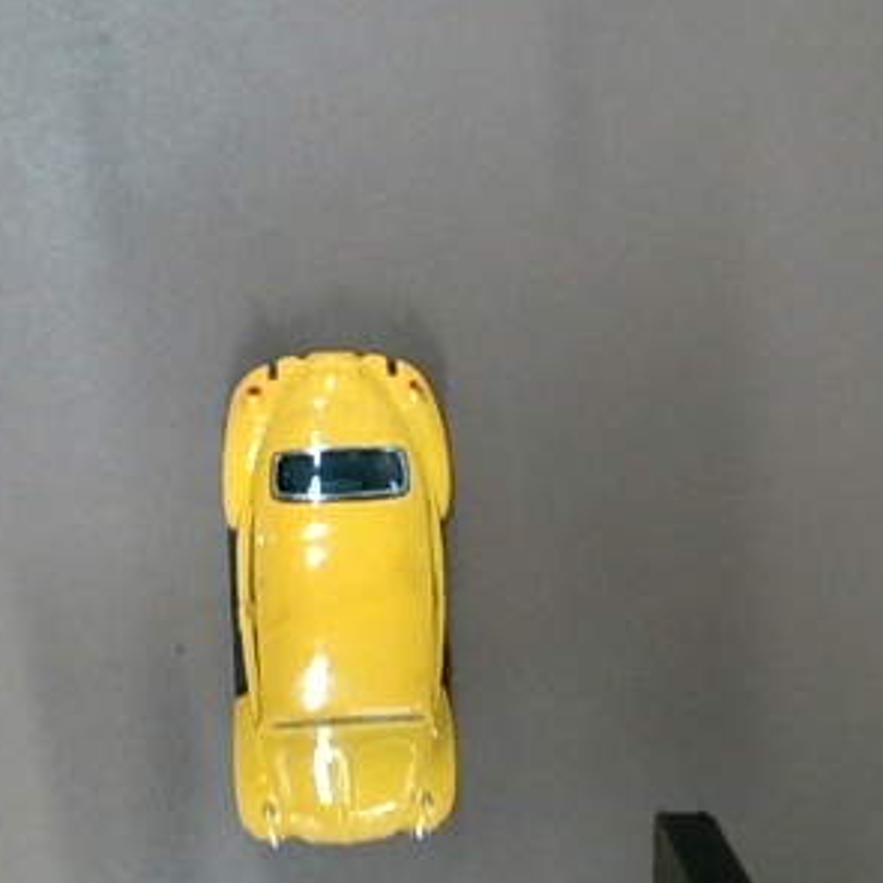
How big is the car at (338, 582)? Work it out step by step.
Real span ≈ 9.8 cm
Edge pixels: (336, 351), (342, 842)
Span in the image = √((342 - 336)² + (842 - 351)²) = 491 px
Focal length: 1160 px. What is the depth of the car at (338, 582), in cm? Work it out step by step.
Depth = focal length × real span / span in the image = 1160 × 9.8 / 491 = 23.2 cm
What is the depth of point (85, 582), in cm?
25.3
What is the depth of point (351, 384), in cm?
22.2
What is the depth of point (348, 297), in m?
0.250
